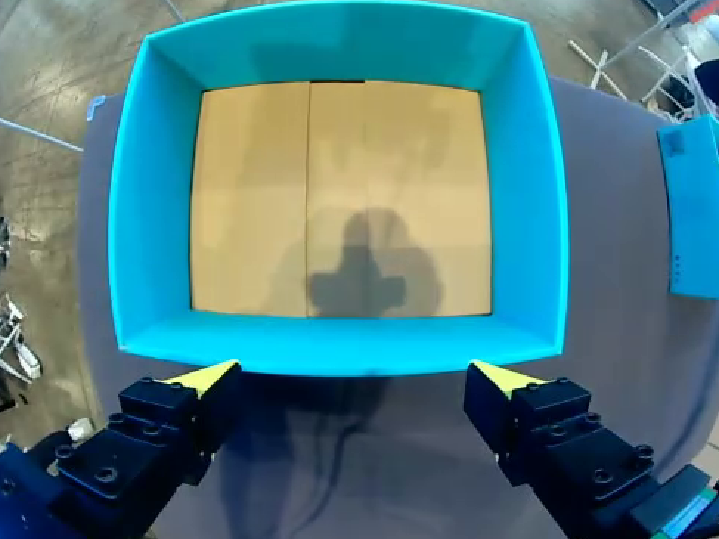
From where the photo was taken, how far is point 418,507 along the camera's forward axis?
1.214 feet

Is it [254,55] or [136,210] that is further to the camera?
[254,55]

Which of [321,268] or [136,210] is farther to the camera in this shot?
[321,268]

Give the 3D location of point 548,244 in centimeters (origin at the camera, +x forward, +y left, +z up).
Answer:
(22.4, -15.6, 1.8)

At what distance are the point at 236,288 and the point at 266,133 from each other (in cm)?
18.3

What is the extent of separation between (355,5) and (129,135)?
0.23m

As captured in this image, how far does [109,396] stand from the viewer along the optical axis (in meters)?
0.35

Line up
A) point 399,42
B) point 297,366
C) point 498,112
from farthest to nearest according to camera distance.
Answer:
point 498,112, point 399,42, point 297,366

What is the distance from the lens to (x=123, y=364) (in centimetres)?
34.8

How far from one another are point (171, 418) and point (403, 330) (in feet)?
0.84

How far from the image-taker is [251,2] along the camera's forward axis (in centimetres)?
102.9

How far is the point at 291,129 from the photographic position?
0.33 meters

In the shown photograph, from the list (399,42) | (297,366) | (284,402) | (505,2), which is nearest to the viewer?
(297,366)

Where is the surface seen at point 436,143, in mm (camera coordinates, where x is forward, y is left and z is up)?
(332, -89, 143)

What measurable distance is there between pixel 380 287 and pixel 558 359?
276 millimetres

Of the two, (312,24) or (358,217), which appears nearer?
(312,24)

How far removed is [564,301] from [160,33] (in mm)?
435

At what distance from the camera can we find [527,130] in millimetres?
236

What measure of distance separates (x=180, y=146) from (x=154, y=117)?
63mm

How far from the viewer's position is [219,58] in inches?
10.01

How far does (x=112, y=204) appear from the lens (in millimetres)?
197

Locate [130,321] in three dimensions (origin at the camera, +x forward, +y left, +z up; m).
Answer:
(0.220, 0.201, -0.050)

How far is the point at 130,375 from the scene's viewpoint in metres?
0.35
